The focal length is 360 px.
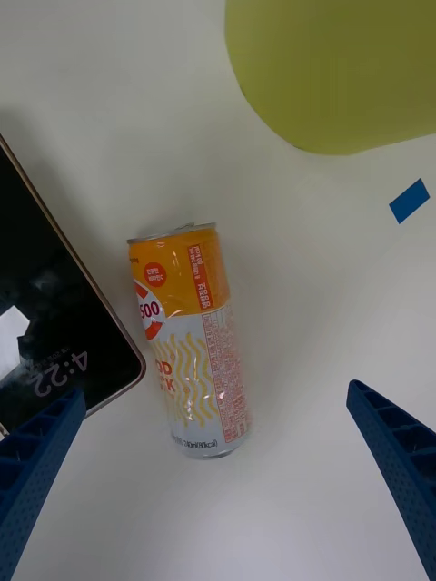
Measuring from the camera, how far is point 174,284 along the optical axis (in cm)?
18.5

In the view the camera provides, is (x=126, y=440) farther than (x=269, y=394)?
No

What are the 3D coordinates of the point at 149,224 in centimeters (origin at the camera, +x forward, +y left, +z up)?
(22.7, 4.3, 4.3)

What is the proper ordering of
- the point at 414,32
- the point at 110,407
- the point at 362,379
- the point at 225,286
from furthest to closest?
the point at 362,379
the point at 110,407
the point at 225,286
the point at 414,32

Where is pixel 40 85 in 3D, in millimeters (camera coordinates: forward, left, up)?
(201, 101, 117)

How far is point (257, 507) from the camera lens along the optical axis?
0.899 ft

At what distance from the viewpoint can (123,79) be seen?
0.213m

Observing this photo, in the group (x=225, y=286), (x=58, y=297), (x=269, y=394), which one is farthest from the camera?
(x=269, y=394)

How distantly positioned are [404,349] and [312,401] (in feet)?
0.308

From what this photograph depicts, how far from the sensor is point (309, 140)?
234mm

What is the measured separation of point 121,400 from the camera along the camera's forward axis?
9.21 inches

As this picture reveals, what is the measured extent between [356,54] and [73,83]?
155mm

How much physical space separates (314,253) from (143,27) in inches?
7.22

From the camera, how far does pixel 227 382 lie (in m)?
0.199

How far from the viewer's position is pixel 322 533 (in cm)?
29.5

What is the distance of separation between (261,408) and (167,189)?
0.170 meters

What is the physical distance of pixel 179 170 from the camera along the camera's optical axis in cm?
22.9

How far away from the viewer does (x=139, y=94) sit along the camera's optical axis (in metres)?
0.217

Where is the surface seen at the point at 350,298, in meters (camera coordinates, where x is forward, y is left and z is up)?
(0.278, -0.104, -0.005)

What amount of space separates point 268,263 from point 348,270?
68 mm

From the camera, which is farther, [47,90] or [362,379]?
[362,379]

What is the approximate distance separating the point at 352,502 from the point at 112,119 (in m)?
0.348

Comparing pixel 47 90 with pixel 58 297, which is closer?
pixel 58 297
